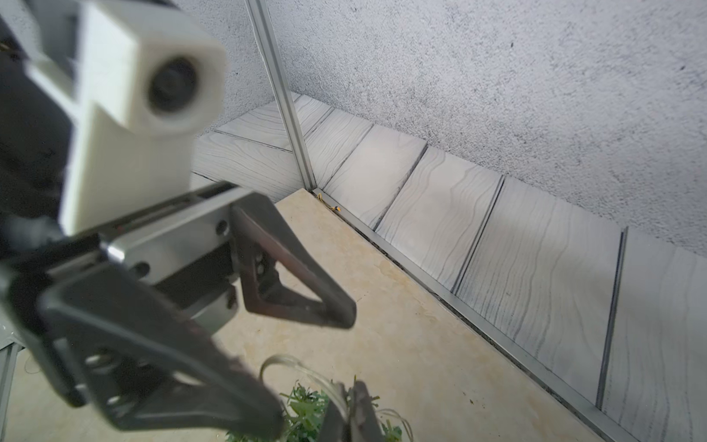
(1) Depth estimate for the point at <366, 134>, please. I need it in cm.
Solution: 54.7 cm
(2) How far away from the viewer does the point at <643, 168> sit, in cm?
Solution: 24.9 cm
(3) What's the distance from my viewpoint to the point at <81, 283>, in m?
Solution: 0.093 m
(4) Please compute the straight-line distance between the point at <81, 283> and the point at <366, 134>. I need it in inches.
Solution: 19.6 in
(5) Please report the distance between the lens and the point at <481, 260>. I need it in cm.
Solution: 44.2 cm
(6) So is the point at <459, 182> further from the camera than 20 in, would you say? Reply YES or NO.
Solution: NO
